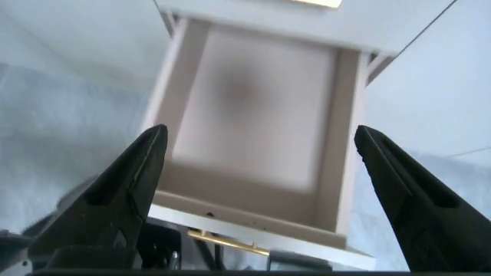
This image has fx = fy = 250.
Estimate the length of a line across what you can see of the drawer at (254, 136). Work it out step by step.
Real size ≈ 32.9 cm
Endpoints: (145, 114), (355, 158)
Size in pixels = √((355 − 145)² + (158 − 114)²) = 215 px
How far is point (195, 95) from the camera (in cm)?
53.5
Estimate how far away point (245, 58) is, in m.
0.541
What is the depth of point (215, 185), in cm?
51.7
